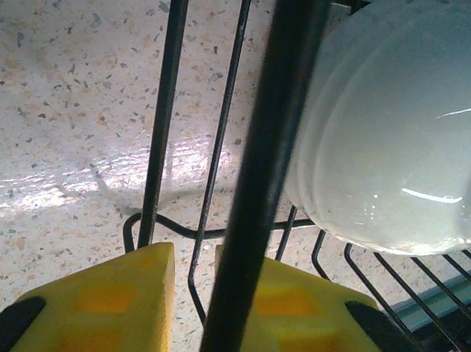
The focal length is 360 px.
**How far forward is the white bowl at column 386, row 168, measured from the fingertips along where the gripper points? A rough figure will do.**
Approximately 3 centimetres.

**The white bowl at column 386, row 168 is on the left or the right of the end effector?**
Right.

